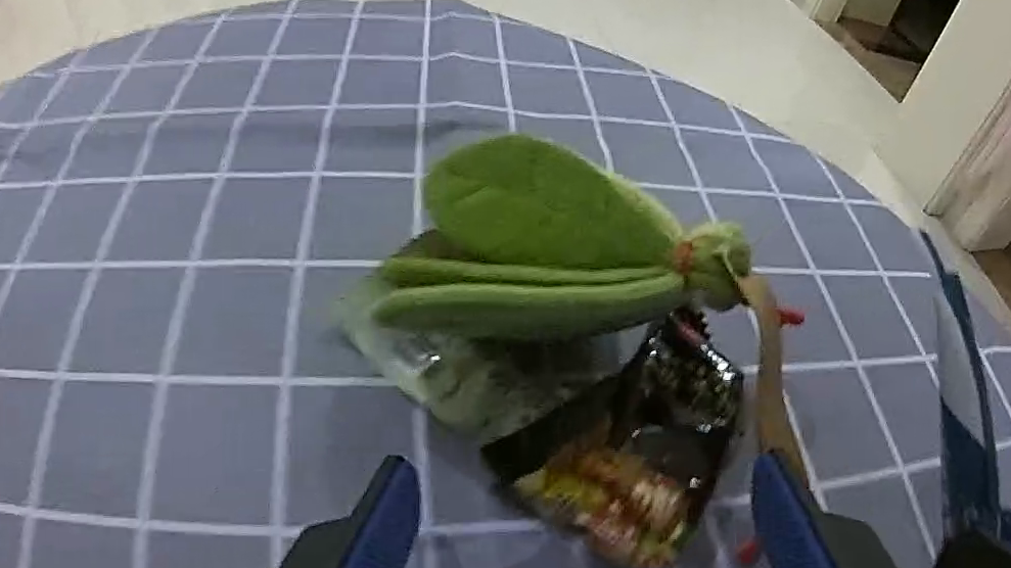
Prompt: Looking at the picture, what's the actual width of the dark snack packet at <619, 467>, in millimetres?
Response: About 51 mm.

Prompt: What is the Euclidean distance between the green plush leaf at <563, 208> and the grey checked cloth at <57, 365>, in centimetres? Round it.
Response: About 14 cm.

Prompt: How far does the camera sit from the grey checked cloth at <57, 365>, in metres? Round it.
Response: About 0.12 m.

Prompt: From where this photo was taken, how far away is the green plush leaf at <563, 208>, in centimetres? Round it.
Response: About 14 cm.

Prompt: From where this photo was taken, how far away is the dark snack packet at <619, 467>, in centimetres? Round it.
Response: About 12 cm.

